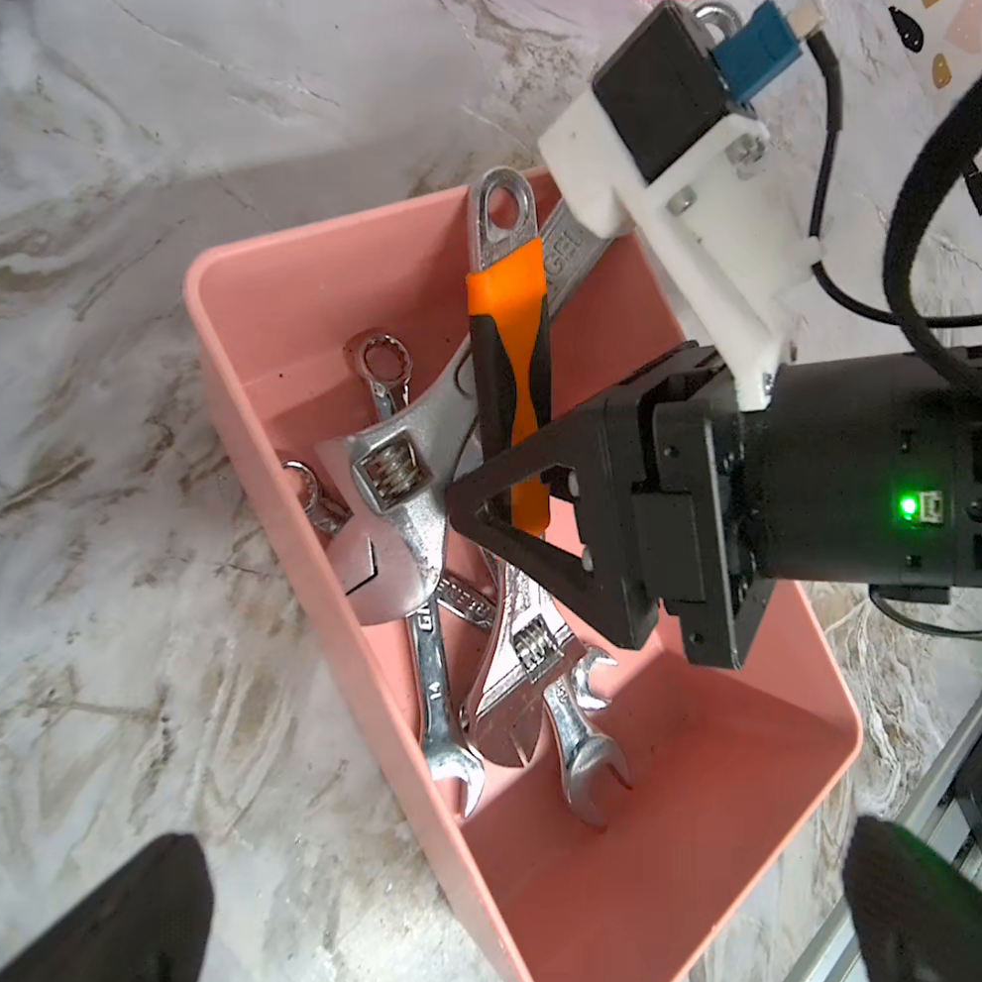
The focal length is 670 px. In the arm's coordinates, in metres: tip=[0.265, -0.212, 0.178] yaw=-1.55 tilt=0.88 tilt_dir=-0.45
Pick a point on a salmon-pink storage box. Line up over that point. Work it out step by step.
Salmon-pink storage box: at (668, 841)
Where the gripper would land: (303, 758)
Offset right in the picture ≈ 0.126 m
Offset up in the picture ≈ -0.030 m
Picture right, in the arm's axes = (cos(yaw), sin(yaw)) = (cos(-1.55), sin(-1.55)) = (0.021, -1.000)
Picture up, in the arm's axes = (-sin(yaw), cos(yaw)) = (1.000, 0.021)
Move = offset right × picture right + offset up × picture up = 0.126 × (0.021, -1.000) + (-0.030) × (1.000, 0.021) = (-0.027, -0.127) m
New position = tip + move = (0.265, -0.212) + (-0.027, -0.127) = (0.238, -0.339) m
Length of the move = √((-0.027)² + (-0.127)²) = 0.130 m
Lined up before the move (within 0.02 m)? 0.130 ≥ 0.02, so no
